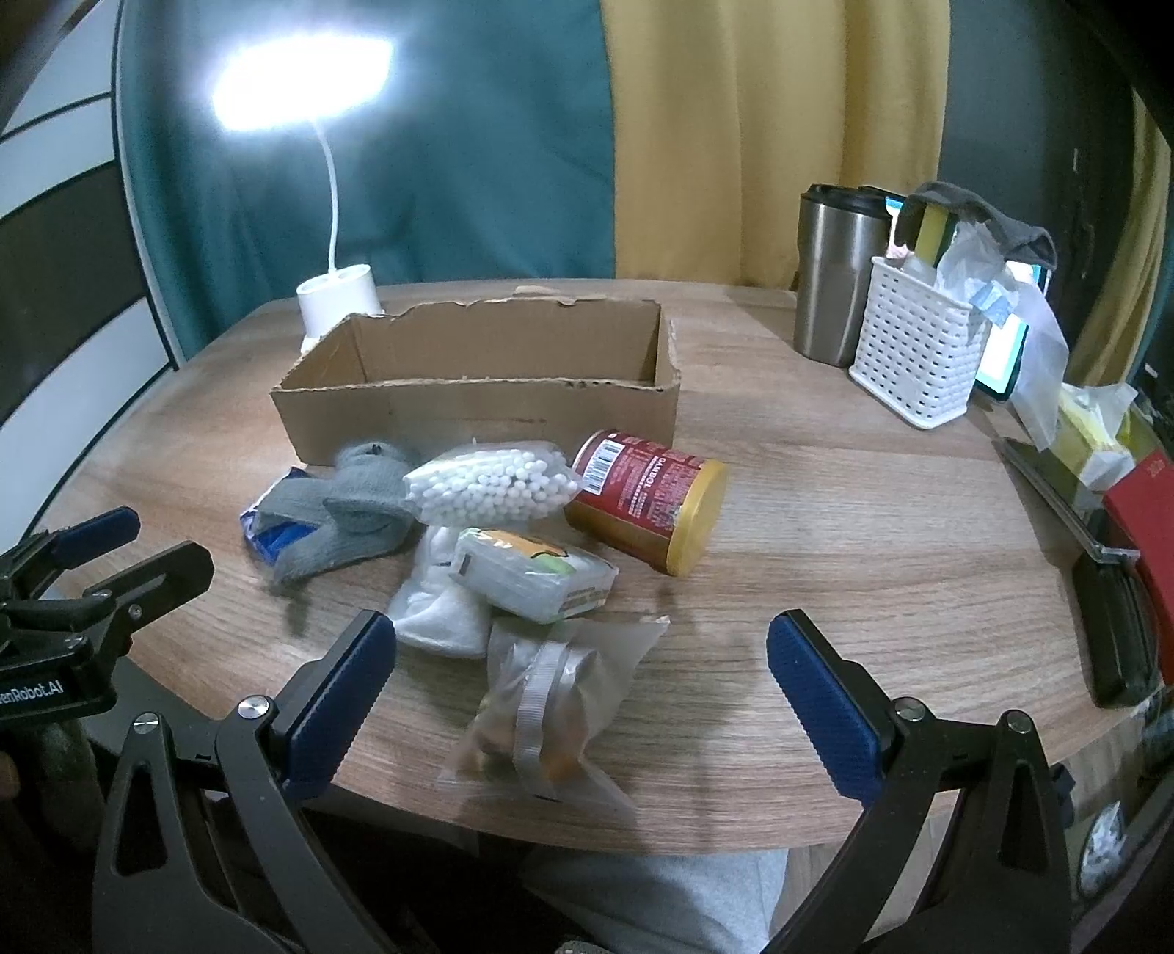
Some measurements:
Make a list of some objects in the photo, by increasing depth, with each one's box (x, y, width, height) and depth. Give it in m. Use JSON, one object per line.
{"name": "clear plastic bag", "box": [437, 617, 232, 200], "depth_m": 0.134}
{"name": "clear plastic bag", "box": [451, 528, 167, 96], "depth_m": 0.154}
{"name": "clear plastic bag", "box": [387, 526, 105, 132], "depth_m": 0.174}
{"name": "red canister", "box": [565, 431, 162, 145], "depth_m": 0.189}
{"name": "clear plastic bag", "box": [404, 441, 175, 87], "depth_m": 0.190}
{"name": "gray cloth glove", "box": [255, 442, 163, 142], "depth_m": 0.192}
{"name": "blue packet", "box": [239, 467, 77, 99], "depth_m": 0.216}
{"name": "white plastic basket", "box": [849, 257, 141, 172], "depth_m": 0.264}
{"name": "stainless steel tumbler", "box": [793, 185, 99, 182], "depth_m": 0.284}
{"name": "cardboard box", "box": [271, 295, 408, 170], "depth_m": 0.324}

